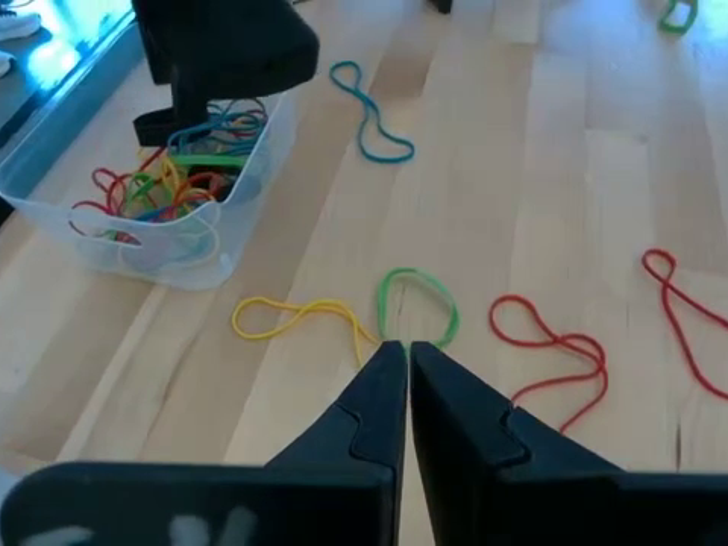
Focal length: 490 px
Could you work out the distance between pixel (696, 314) and pixel (117, 317)? Give it in cm. Leave out the unit.
Answer: 37.2
Estimate how far from the lens pixel (476, 331) is. Give it in cm. Leave out the unit.
Answer: 30.9
Pixel (431, 251) is how far from the camera? Give it in cm. Leave out the unit.
Answer: 34.4
the depth at pixel (241, 263)? Give it in cm. Leave out the unit.
Answer: 34.1
depth from camera for pixel (489, 231)
Give it in cm. Leave out the unit.
Answer: 35.3
As seen in the photo, which lies farther from the camera: pixel (117, 317) or pixel (618, 156)?
Answer: pixel (618, 156)
Estimate the camera's range to pixel (696, 314). Give it in cm. Leave out the unit.
Answer: 31.3
